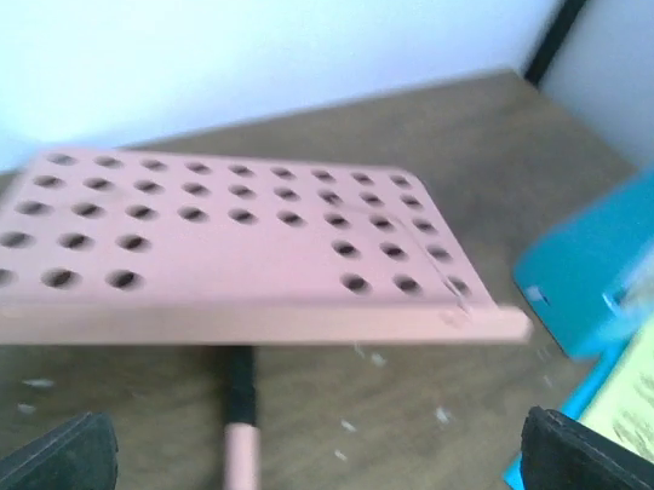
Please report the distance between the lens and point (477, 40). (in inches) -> 26.8in
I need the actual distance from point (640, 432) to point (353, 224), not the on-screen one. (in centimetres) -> 29.7cm
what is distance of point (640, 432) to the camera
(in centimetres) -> 38.8cm
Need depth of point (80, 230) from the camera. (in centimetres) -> 37.5cm
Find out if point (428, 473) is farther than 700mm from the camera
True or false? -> false
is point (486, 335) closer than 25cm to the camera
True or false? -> false
